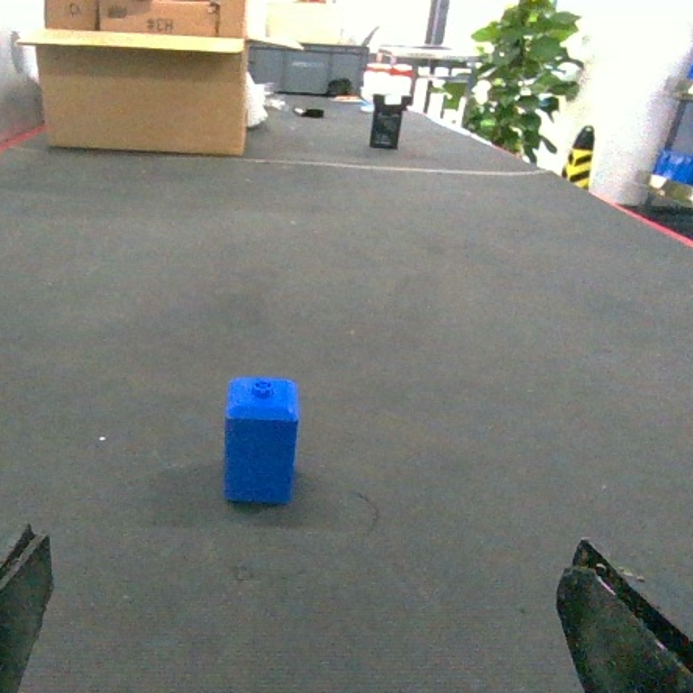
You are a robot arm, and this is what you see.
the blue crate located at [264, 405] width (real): 4.4 centimeters
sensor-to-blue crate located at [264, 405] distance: 39.0 centimeters
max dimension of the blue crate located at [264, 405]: 8.2 centimeters
